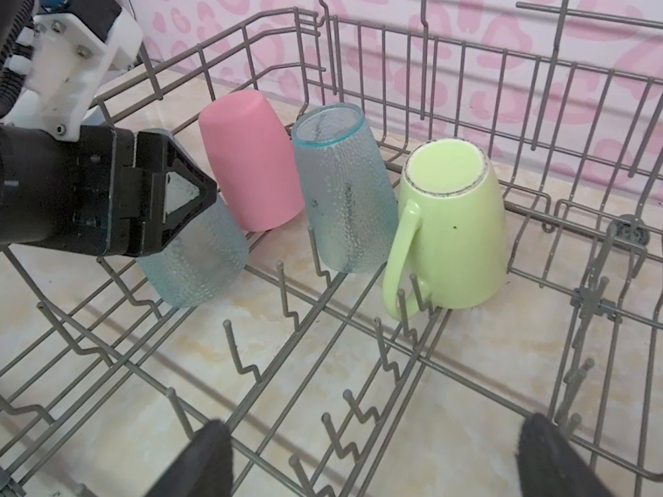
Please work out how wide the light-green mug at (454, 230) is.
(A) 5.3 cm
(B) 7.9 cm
(B) 7.9 cm
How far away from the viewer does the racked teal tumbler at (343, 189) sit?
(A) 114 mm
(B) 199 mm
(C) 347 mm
(C) 347 mm
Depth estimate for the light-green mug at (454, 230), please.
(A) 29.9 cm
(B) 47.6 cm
(A) 29.9 cm
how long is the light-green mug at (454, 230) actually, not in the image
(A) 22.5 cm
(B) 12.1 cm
(B) 12.1 cm
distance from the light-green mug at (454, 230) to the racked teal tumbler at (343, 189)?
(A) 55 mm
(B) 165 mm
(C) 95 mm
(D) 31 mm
(C) 95 mm
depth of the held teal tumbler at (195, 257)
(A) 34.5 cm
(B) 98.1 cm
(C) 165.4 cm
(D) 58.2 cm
(A) 34.5 cm
